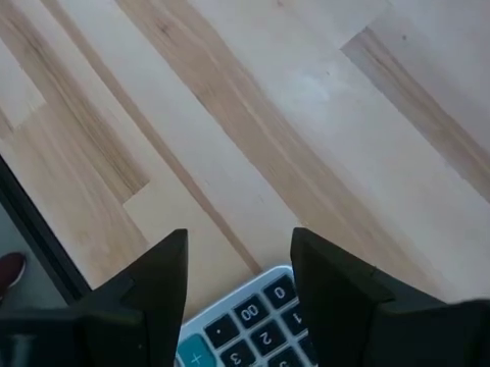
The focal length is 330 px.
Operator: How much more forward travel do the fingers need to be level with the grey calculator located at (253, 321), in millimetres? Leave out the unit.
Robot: 58
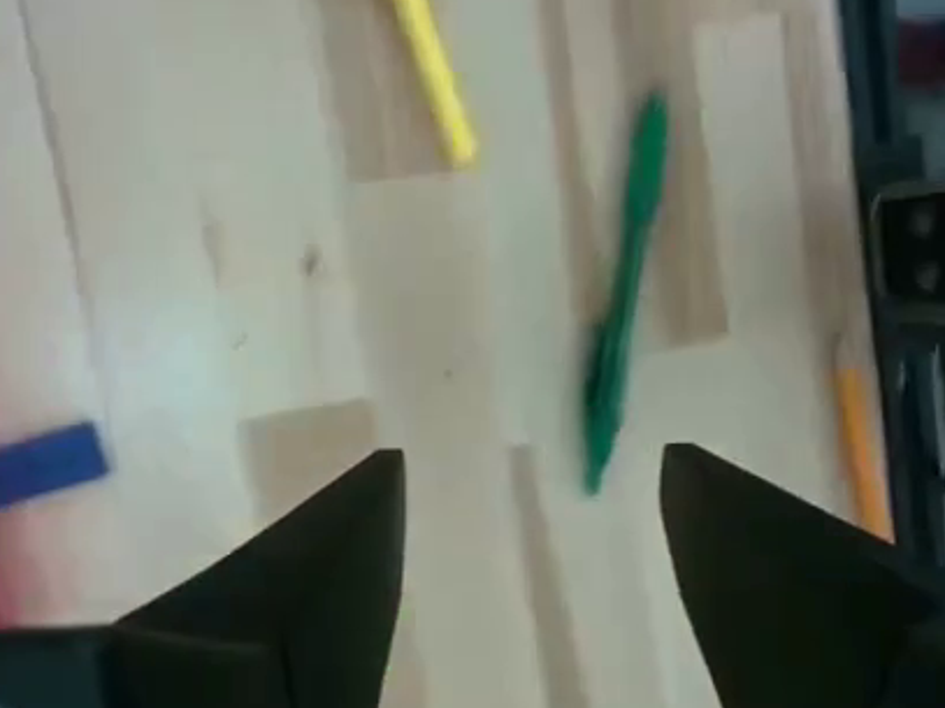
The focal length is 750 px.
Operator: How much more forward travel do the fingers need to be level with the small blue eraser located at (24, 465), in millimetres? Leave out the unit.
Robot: 124
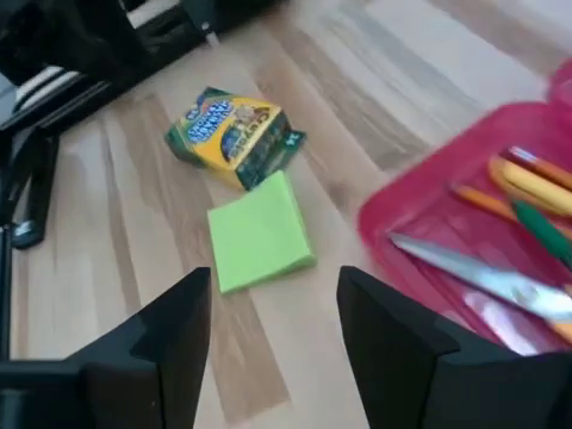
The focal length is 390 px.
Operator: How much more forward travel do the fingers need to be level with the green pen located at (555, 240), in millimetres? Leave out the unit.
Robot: 107
